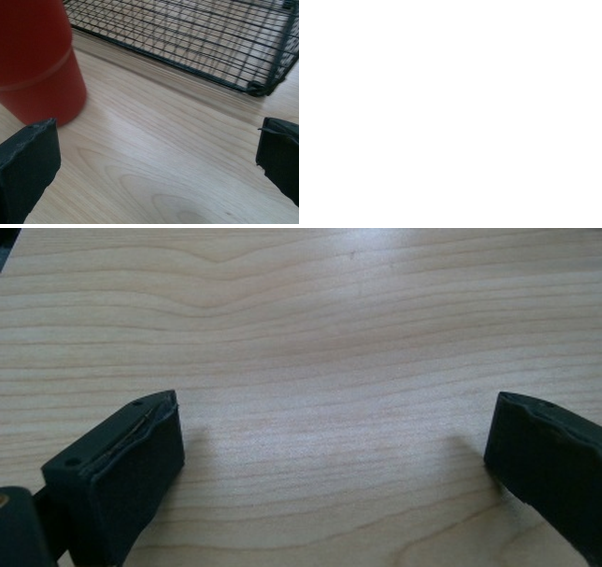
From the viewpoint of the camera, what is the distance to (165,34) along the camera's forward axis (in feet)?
0.859

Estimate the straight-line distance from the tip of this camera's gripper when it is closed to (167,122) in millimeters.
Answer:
80

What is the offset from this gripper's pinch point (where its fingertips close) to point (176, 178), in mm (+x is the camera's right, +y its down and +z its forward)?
(18, 47, 50)

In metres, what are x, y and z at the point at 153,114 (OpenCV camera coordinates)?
(0.004, 0.002, 0.198)

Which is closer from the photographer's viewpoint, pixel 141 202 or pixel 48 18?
pixel 48 18

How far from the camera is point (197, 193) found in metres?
0.157

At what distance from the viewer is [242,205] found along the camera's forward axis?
0.152 metres

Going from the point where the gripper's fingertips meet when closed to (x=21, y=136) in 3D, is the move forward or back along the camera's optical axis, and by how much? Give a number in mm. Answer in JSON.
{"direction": "back", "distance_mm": 45}

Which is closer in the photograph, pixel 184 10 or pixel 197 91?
pixel 197 91

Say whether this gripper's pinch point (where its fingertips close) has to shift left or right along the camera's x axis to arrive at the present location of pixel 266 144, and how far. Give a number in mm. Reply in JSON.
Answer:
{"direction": "right", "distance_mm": 42}

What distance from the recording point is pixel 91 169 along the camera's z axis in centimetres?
16.8

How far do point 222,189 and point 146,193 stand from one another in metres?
0.059

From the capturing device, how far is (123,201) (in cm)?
15.4

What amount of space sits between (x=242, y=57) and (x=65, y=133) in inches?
8.25

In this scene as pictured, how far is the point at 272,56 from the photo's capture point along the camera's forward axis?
0.235 meters

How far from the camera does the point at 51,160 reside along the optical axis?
0.078m

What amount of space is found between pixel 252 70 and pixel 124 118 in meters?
0.135

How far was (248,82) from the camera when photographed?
211 millimetres

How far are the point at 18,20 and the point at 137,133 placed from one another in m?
0.122

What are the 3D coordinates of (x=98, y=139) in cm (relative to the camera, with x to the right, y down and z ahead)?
(-4.6, 2.5, 18.3)

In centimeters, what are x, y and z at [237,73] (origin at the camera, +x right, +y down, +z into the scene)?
(9.5, -4.2, 22.4)

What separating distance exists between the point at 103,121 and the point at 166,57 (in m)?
0.108

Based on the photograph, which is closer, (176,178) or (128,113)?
(176,178)

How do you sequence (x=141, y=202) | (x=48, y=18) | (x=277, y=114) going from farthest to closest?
(x=277, y=114), (x=141, y=202), (x=48, y=18)

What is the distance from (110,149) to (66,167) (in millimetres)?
39

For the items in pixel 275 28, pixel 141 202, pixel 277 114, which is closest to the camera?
pixel 141 202

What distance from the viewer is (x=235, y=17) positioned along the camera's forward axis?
285 millimetres
